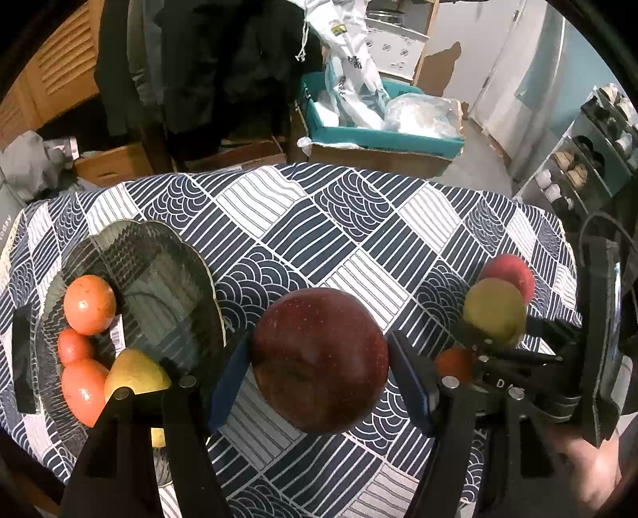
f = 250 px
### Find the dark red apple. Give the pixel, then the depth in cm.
(319, 359), 9.0cm

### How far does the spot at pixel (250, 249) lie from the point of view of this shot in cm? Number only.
22.2

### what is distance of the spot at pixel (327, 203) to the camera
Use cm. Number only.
25.4

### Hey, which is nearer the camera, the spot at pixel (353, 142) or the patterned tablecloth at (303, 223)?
patterned tablecloth at (303, 223)

